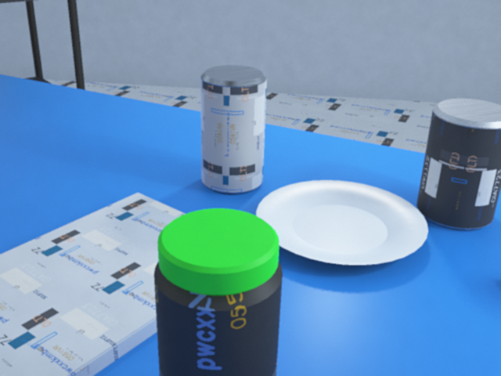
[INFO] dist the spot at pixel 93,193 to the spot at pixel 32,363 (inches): 10.4
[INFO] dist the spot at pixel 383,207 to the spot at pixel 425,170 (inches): 2.1
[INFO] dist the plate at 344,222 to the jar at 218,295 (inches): 12.8
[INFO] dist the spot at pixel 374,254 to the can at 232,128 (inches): 7.3
